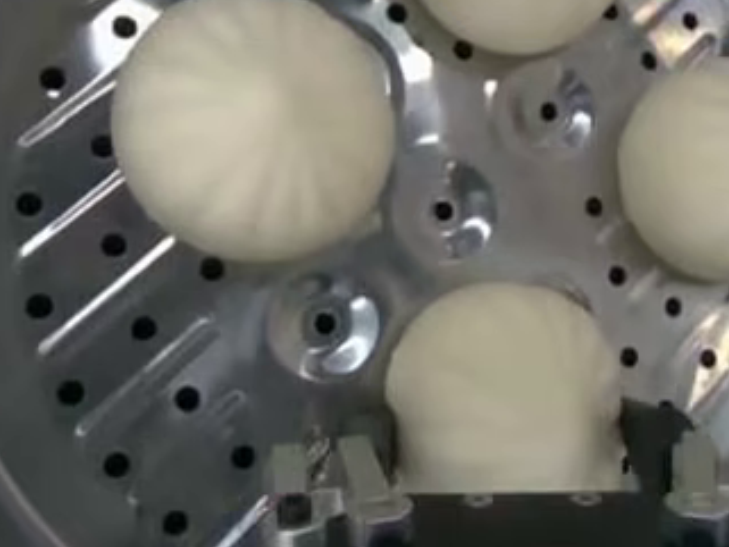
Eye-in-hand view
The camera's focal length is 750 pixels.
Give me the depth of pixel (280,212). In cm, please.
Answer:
19.5 cm.
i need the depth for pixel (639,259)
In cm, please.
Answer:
I'd estimate 25.1 cm.
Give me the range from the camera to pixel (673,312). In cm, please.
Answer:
I'd say 25.6 cm.
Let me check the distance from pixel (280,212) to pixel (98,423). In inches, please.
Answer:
I get 3.2 in.
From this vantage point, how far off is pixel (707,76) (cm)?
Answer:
Estimated at 22.5 cm.
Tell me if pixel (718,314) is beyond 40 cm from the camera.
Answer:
no
